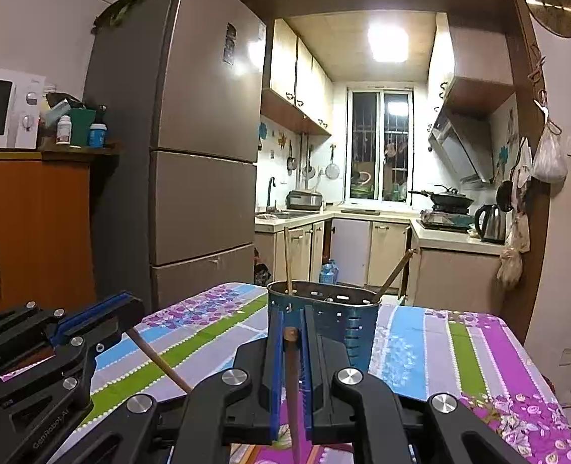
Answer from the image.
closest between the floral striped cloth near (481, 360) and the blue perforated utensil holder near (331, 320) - the blue perforated utensil holder
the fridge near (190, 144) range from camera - 0.94 m
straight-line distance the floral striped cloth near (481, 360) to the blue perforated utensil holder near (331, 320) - 0.32 m
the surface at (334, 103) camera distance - 3.38 m
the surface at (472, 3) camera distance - 1.06 m
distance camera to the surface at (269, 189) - 2.74 m
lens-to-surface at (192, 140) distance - 0.95 m
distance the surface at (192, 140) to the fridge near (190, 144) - 0.02 m
